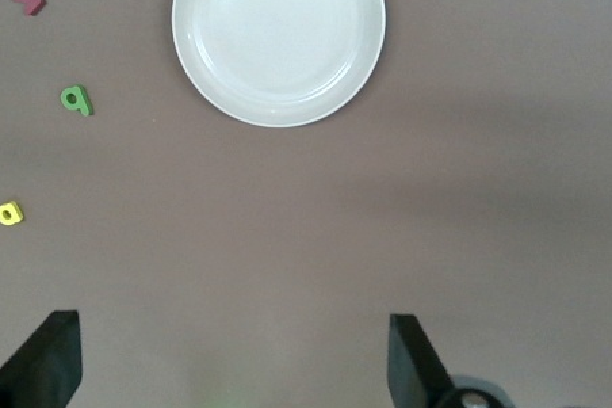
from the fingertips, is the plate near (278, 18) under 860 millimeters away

yes

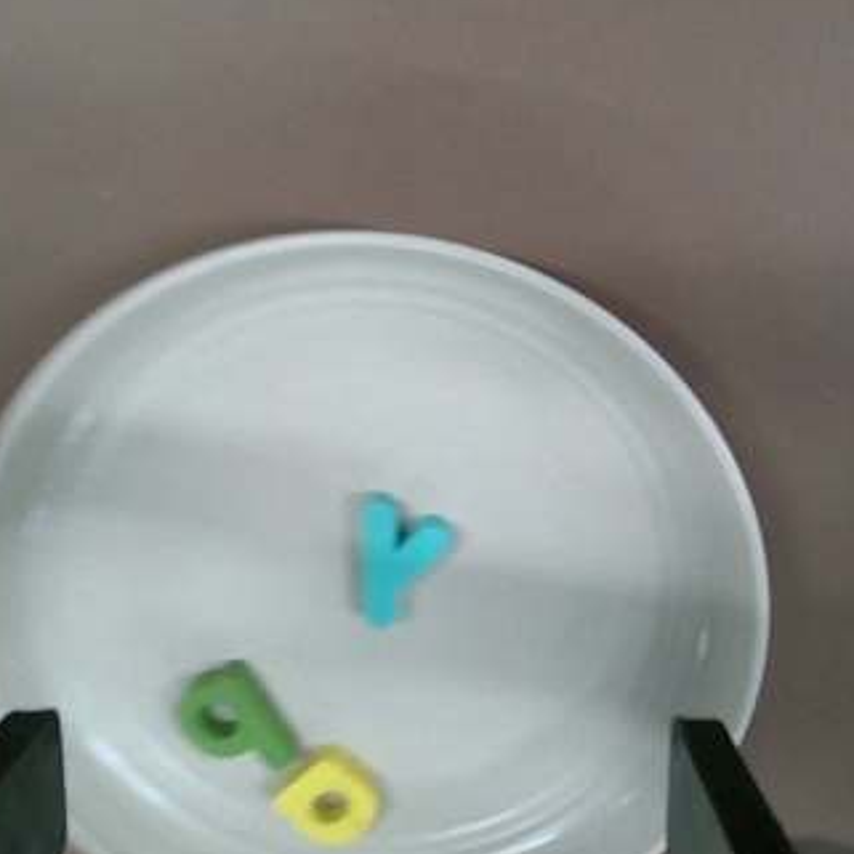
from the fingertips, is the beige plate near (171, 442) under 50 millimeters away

no

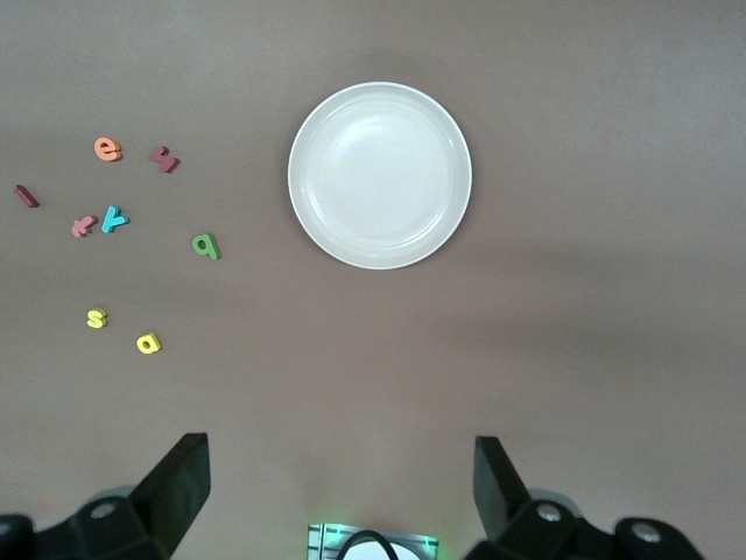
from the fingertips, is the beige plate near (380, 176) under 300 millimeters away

no

